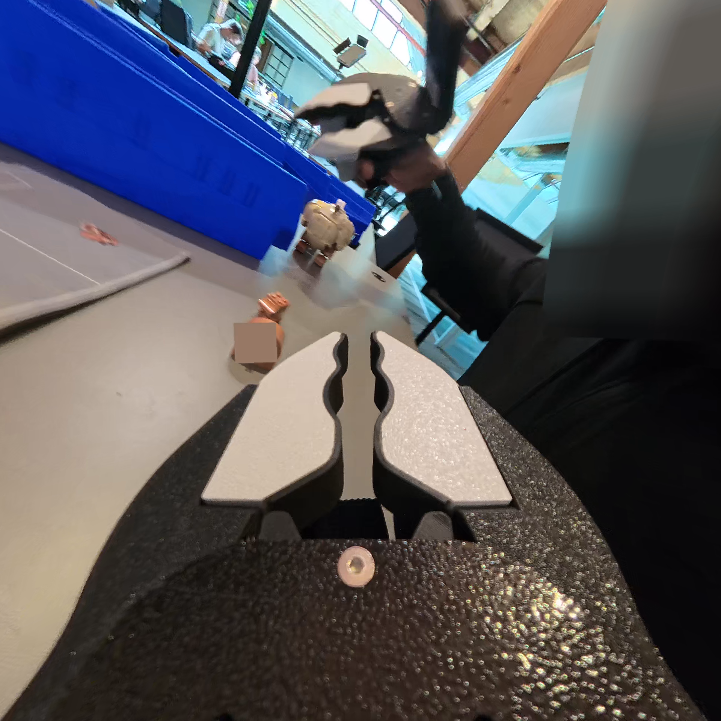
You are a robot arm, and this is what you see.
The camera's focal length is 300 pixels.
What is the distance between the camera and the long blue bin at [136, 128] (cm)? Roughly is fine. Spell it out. Twenty-five centimetres
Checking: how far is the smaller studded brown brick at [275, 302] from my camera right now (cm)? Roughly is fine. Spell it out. Twenty-seven centimetres
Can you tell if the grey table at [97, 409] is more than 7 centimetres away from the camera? Yep
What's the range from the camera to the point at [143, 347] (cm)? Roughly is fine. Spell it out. Eighteen centimetres
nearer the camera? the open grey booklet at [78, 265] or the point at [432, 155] The open grey booklet at [78, 265]
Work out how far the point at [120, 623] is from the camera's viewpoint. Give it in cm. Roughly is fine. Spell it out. Four centimetres
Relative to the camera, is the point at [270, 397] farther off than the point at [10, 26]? Nope
